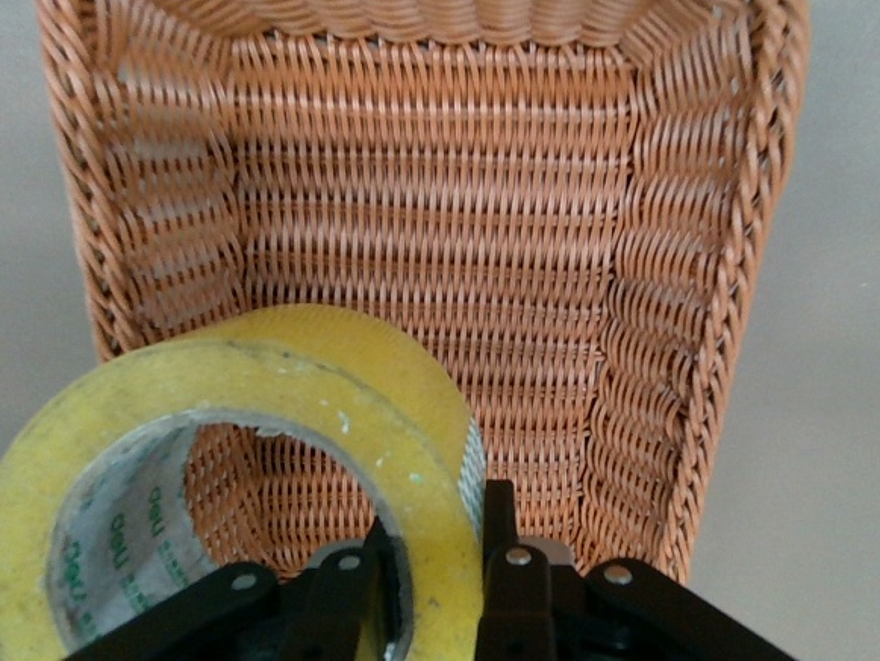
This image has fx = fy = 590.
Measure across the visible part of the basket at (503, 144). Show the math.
Real size ≈ 24.0 cm
Opposite edges: (79, 256), (761, 256)
Apparent size = 761 - 79 = 682 px
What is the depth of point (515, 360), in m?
0.278
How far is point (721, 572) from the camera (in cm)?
32.6
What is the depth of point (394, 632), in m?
0.128
